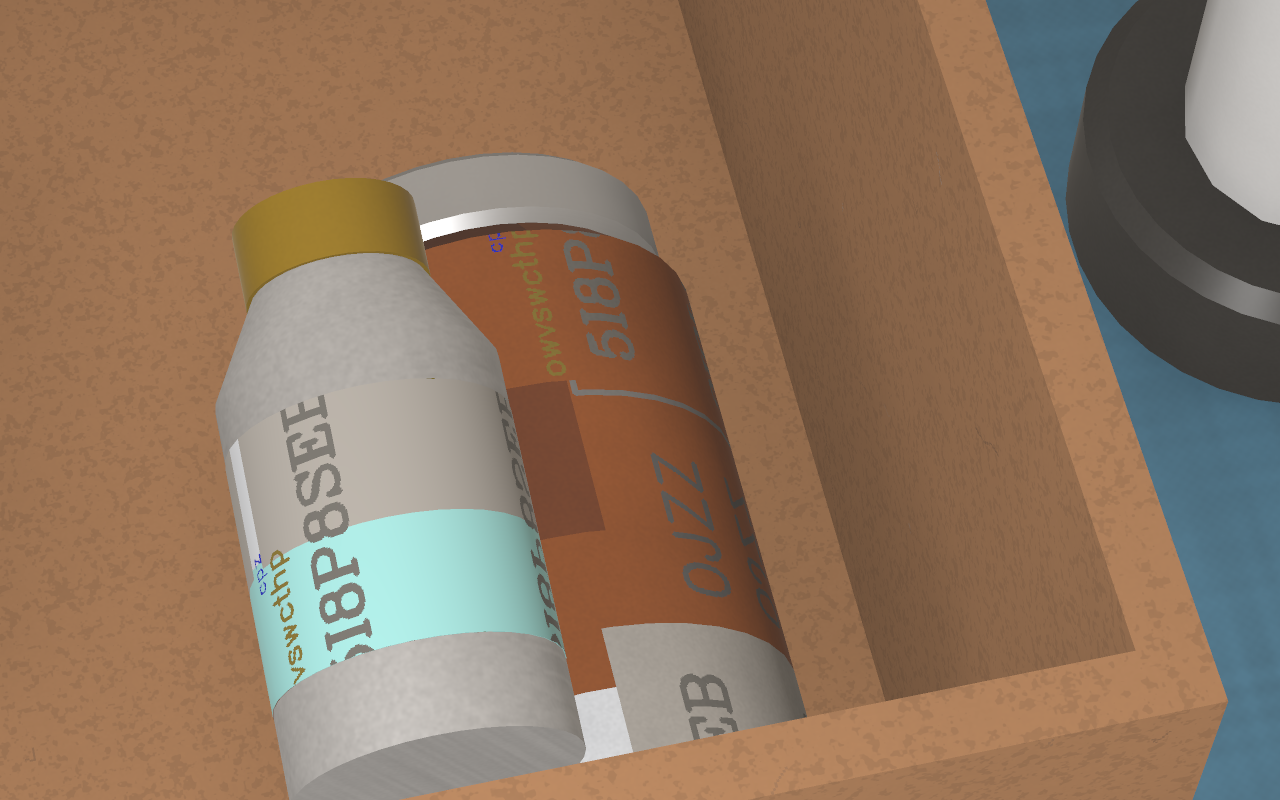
**Please report how much more distance separates the camera from the point at [167, 308] than from the bottle at [384, 512]. I need it in millimetres.**
The point at [167, 308] sits 157 millimeters further back.

**Please report how much more distance separates the camera from the point at [1210, 20] than from the point at [1192, 777]. I need it in millimetres.**
The point at [1210, 20] sits 166 millimeters further back.

**Please report how much more distance separates the camera from the point at [739, 622] than from the point at [1097, 504]. I need it in millimetres.**
The point at [739, 622] sits 105 millimeters further back.

**Please report how much more distance separates the camera from the point at [489, 185] than from the point at [1082, 430]. I need it in millimetres.**
The point at [489, 185] sits 131 millimeters further back.

**Give an estimate of the distance between the bottle at [384, 512] and the point at [489, 185]. I need it in millimetres.**
~102 millimeters

**How far from the point at [1210, 20] is the point at [167, 308]? I need it in millimetres.**
Around 204 millimeters, point to point.

